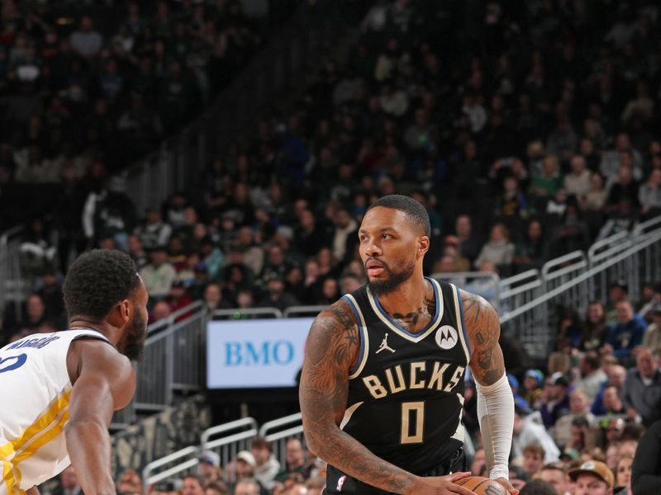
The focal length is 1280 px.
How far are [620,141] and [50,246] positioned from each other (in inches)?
339

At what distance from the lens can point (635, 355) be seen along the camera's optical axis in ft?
42.4

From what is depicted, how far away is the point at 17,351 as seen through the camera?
179 inches

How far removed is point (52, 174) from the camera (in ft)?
70.5

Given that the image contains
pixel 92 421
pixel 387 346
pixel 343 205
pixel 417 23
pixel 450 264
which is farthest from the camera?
pixel 417 23

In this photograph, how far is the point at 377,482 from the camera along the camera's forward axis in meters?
5.13

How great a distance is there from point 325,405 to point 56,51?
18.5 meters

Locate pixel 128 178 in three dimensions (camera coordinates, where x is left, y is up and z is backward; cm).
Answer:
(334, 114, -2111)

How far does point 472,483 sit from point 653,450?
5.29 ft

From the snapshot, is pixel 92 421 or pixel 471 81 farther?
pixel 471 81

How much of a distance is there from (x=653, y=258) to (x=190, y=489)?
7229mm

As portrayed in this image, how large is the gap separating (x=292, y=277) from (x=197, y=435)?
7.91 feet

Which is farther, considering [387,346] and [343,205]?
[343,205]

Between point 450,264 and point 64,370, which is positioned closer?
point 64,370

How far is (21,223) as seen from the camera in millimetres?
20250

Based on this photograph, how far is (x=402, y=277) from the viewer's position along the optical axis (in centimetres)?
539

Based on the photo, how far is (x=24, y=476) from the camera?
445cm

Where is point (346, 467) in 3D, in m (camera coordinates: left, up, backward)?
(-0.07, -0.89, -5.19)

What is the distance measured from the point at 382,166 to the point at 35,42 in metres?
7.41

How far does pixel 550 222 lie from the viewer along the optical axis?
16.4 meters

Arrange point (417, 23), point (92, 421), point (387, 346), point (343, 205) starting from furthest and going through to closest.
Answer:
point (417, 23) → point (343, 205) → point (387, 346) → point (92, 421)

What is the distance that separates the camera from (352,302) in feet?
17.8

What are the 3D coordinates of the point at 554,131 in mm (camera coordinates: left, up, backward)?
(-3220, 1673, -18422)
